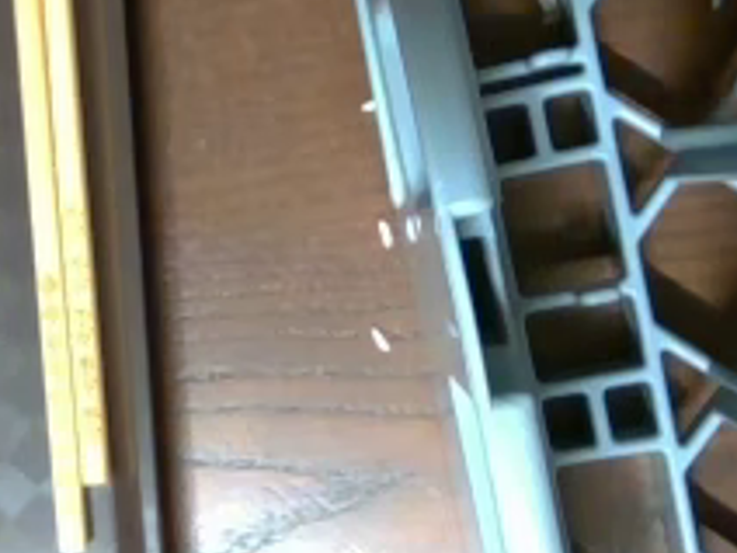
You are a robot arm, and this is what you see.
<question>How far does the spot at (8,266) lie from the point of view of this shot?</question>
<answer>28 centimetres.</answer>
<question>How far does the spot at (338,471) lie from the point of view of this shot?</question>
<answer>29 centimetres.</answer>
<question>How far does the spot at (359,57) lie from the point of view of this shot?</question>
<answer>28 centimetres.</answer>
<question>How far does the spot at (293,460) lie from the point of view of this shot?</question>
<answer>29 centimetres.</answer>
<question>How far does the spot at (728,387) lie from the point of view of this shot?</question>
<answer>26 centimetres.</answer>
